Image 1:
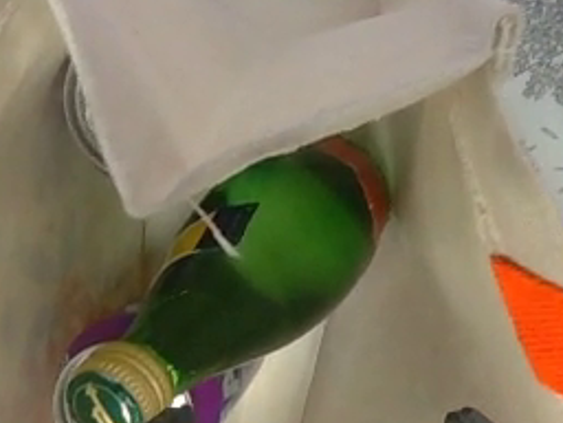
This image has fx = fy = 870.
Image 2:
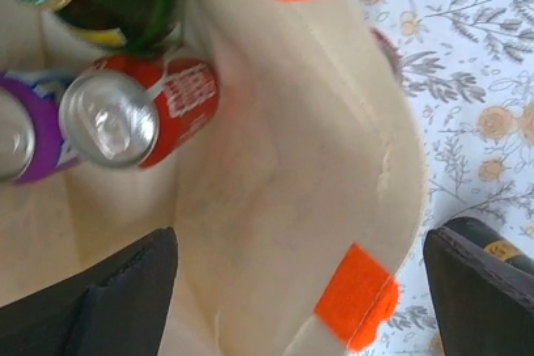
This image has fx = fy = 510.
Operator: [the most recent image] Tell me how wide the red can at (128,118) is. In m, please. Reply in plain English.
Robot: Close to 0.060 m.
